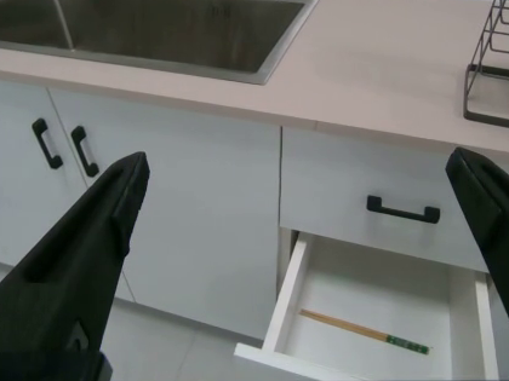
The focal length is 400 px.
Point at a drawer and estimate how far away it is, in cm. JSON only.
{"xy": [415, 298], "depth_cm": 79.0}
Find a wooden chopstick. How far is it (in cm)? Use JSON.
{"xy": [375, 334], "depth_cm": 73.7}
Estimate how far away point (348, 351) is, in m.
0.714
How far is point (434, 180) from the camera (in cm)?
54.5
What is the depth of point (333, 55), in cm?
66.8
